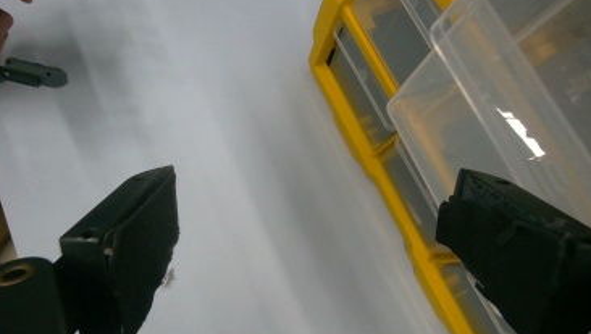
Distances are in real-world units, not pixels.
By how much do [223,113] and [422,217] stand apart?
237 mm

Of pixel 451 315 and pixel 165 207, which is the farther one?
pixel 451 315

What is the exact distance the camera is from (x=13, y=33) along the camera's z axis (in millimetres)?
386

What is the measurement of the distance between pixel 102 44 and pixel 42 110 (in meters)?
0.101

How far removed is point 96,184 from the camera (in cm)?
35.5

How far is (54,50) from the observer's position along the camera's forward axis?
38.7 cm

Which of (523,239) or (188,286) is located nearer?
(523,239)

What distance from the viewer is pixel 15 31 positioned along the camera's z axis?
38.7cm

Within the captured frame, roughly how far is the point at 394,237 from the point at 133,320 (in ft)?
1.150

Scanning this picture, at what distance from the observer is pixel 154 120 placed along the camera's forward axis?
1.257 ft

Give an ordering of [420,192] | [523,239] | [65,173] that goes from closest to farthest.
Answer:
[523,239] < [420,192] < [65,173]

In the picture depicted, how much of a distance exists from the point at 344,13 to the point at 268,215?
21.0cm

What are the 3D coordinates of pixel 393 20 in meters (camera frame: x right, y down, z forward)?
(0.074, -0.111, 0.270)

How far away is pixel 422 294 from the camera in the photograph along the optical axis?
14.76 inches

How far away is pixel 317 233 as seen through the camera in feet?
1.234

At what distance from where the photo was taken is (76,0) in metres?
0.409

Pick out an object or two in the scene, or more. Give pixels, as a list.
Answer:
- clear drawer (517, 97)

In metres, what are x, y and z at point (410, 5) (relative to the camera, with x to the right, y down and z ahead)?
(0.075, -0.106, 0.233)
